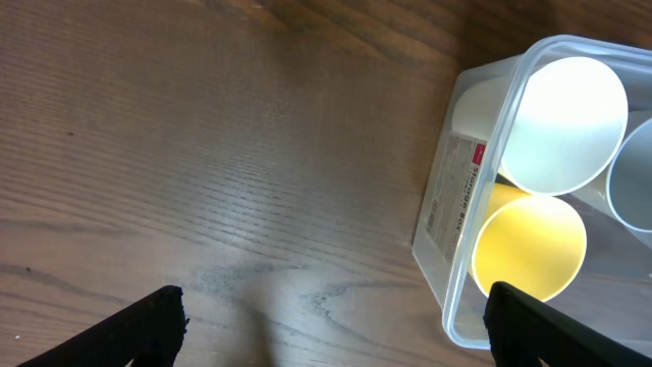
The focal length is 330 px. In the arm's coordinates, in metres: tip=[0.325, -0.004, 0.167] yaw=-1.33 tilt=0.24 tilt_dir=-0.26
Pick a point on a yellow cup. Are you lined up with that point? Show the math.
Yellow cup: at (531, 245)
Going straight down, the gripper lands at: (302, 171)
Offset right in the image ~ 0.162 m
Offset up in the image ~ -0.045 m
Image right, in the arm's axes = (cos(yaw), sin(yaw)) = (cos(-1.33), sin(-1.33)) = (0.238, -0.971)
Image up, in the arm's axes = (-sin(yaw), cos(yaw)) = (0.971, 0.238)
Move = offset right * image right + offset up * image up = 0.162 * (0.238, -0.971) + (-0.045) * (0.971, 0.238) = (-0.005, -0.168) m
Goal = tip + move = (0.325, -0.004) + (-0.005, -0.168) = (0.320, -0.172) m
Distance to move = sqrt((-0.005)**2 + (-0.168)**2) = 0.168 m
Lined up (within 0.02 m)? 0.168 >= 0.02, so no
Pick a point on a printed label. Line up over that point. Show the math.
Printed label: at (460, 161)
Going straight down, the gripper lands at: (302, 171)
Offset right in the image ~ 0.102 m
Offset up in the image ~ 0.017 m
Image right, in the arm's axes = (cos(yaw), sin(yaw)) = (cos(-1.33), sin(-1.33)) = (0.238, -0.971)
Image up, in the arm's axes = (-sin(yaw), cos(yaw)) = (0.971, 0.238)
Move = offset right * image right + offset up * image up = 0.102 * (0.238, -0.971) + 0.017 * (0.971, 0.238) = (0.041, -0.095) m
Goal = tip + move = (0.325, -0.004) + (0.041, -0.095) = (0.366, -0.099) m
Distance to move = sqrt(0.041**2 + (-0.095)**2) = 0.103 m
Lined up to begin with (within 0.02 m)? 0.103 >= 0.02, so no
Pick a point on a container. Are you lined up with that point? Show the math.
Container: at (605, 300)
Going straight down, the gripper lands at: (302, 171)
Offset right in the image ~ 0.306 m
Offset up in the image ~ -0.139 m
Image right, in the arm's axes = (cos(yaw), sin(yaw)) = (cos(-1.33), sin(-1.33)) = (0.238, -0.971)
Image up, in the arm's axes = (-sin(yaw), cos(yaw)) = (0.971, 0.238)
Move = offset right * image right + offset up * image up = 0.306 * (0.238, -0.971) + (-0.139) * (0.971, 0.238) = (-0.062, -0.330) m
Goal = tip + move = (0.325, -0.004) + (-0.062, -0.330) = (0.263, -0.334) m
Distance to move = sqrt((-0.062)**2 + (-0.330)**2) = 0.336 m
Lined up (within 0.02 m)? 0.336 >= 0.02, so no
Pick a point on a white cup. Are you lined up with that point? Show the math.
White cup: at (564, 141)
Going straight down, the gripper lands at: (302, 171)
Offset right in the image ~ 0.152 m
Offset up in the image ~ 0.034 m
Image right, in the arm's axes = (cos(yaw), sin(yaw)) = (cos(-1.33), sin(-1.33)) = (0.238, -0.971)
Image up, in the arm's axes = (-sin(yaw), cos(yaw)) = (0.971, 0.238)
Move = offset right * image right + offset up * image up = 0.152 * (0.238, -0.971) + 0.034 * (0.971, 0.238) = (0.069, -0.140) m
Goal = tip + move = (0.325, -0.004) + (0.069, -0.140) = (0.394, -0.144) m
Distance to move = sqrt(0.069**2 + (-0.140)**2) = 0.156 m
Lined up (within 0.02 m)? 0.156 >= 0.02, so no
